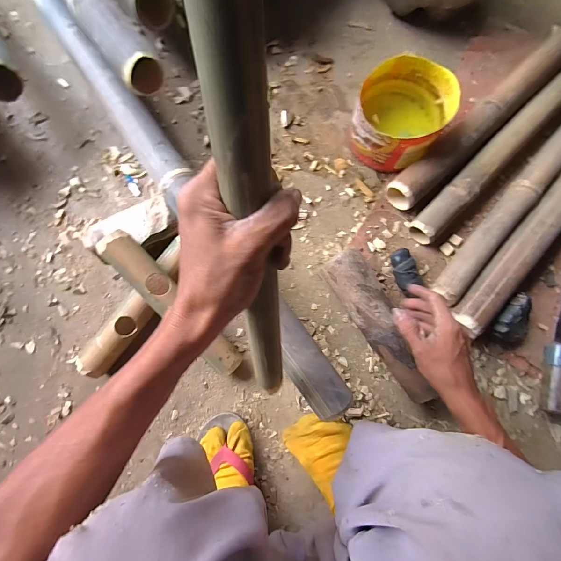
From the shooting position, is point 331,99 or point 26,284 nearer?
point 26,284

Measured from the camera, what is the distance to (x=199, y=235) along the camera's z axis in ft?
0.595

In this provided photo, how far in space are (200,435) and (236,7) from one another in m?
0.526

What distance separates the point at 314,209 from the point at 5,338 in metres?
0.571

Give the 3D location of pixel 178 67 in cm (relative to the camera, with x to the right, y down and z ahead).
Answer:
(-19.3, -40.2, 59.5)

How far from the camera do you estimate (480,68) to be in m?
0.607

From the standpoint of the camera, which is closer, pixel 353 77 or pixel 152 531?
pixel 152 531

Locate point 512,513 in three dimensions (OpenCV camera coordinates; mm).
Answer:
(99, 100, 132)

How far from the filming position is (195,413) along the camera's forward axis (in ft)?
1.674

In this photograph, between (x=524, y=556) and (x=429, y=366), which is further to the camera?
(x=429, y=366)

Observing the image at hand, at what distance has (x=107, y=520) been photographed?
0.151 meters

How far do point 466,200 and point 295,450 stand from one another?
48.6 cm

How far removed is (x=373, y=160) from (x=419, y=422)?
45.0cm

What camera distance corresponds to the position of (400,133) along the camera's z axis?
1.819ft

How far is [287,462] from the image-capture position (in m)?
0.498

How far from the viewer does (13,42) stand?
22.64 inches

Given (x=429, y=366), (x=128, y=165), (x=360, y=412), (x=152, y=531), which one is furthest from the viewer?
(x=128, y=165)

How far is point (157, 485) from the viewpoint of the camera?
0.183m

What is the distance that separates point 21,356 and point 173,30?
645 mm

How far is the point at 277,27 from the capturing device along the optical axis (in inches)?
23.97

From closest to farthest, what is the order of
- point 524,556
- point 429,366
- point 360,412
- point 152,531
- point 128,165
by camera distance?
1. point 524,556
2. point 152,531
3. point 429,366
4. point 360,412
5. point 128,165

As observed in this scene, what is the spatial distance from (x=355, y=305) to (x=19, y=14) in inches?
32.02

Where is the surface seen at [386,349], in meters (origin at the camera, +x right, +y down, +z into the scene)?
(0.163, 0.107, 0.475)
